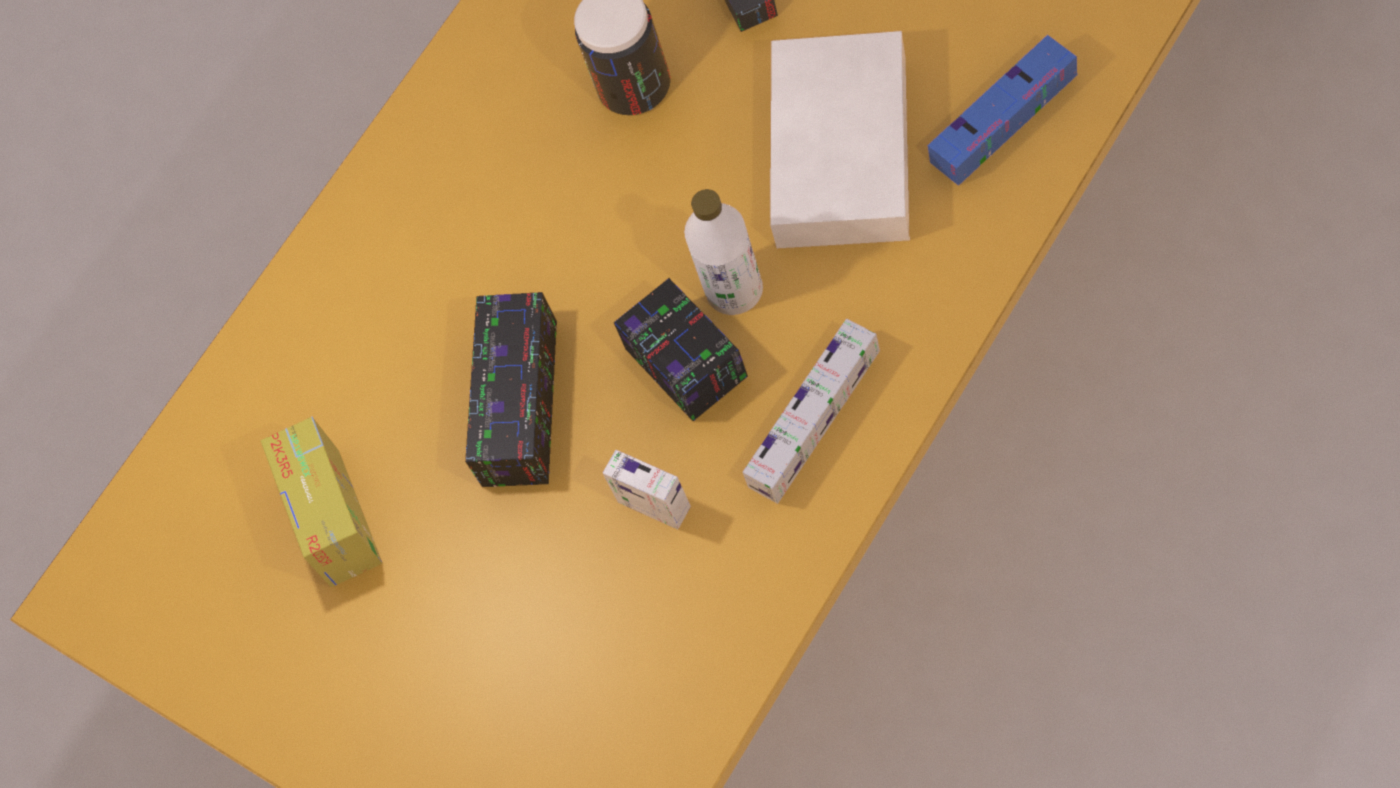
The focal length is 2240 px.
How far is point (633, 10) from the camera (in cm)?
244.7
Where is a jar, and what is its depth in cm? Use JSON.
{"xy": [622, 54], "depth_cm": 244.7}
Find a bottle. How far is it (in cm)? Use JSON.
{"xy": [722, 254], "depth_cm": 231.1}
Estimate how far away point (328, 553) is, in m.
2.31
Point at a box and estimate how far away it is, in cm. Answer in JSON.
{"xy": [511, 390], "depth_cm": 235.8}
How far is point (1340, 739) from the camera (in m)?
2.75
